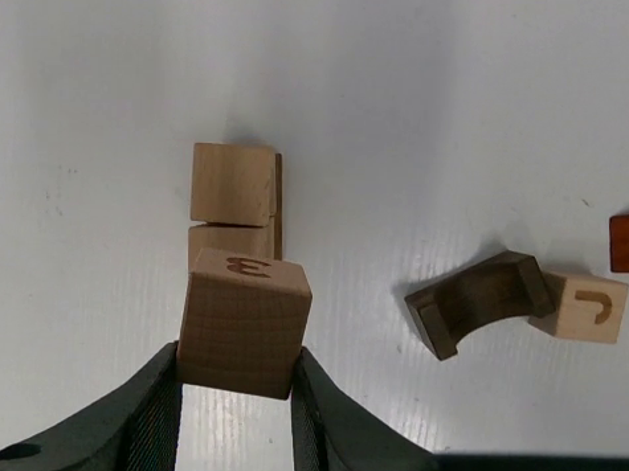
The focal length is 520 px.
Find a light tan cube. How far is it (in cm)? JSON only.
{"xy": [591, 302], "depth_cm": 24.1}
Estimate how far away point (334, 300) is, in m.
0.278
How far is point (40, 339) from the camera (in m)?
0.292
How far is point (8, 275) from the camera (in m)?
0.286
